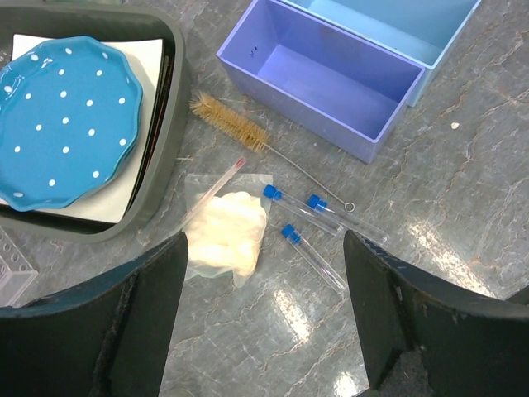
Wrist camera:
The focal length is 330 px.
Query: Of the right or left border of the picture, which does the light-blue bin at 417,29 sit nearer to?
A. left
B. right
Result: B.
Query: If an object sitting exactly at the photo's centre swapped places with the light-blue bin at 417,29, which way would the light-blue bin at 417,29 move, right or left?
A. right
B. left
Result: B.
